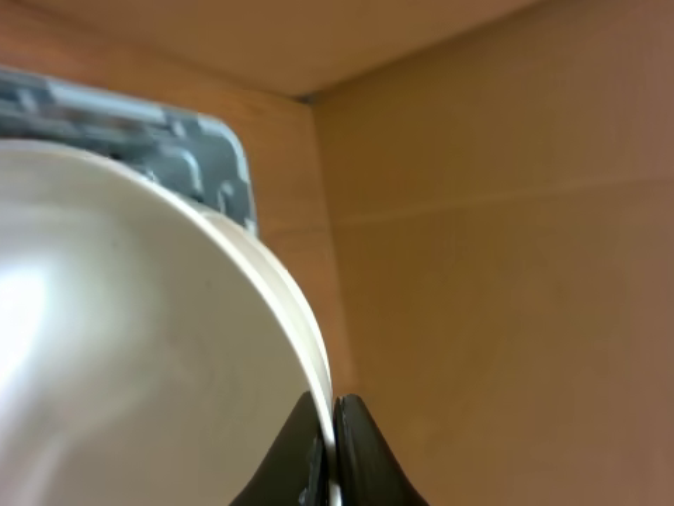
What's farther from the viewpoint: the surface at 398,44 or the surface at 427,408?
surface at 427,408
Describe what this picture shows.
Black gripper fingers are at the rim of a glossy off-white bowl-like dish, with another rim just behind it, a grey plastic object further back, and brown cardboard-like surfaces around them.
Need depth of the white bowl near 66,323 from the camera. I need it in centimeters.
13.2
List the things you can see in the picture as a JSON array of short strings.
["off-white bowls or similar rounded dishes", "black gripper fingers", "grey plastic tray or crate", "brown cardboard-like walls"]
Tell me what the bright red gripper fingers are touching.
The gripper fingers are black, not red; they're at the rim of an off-white bowl-like dish.
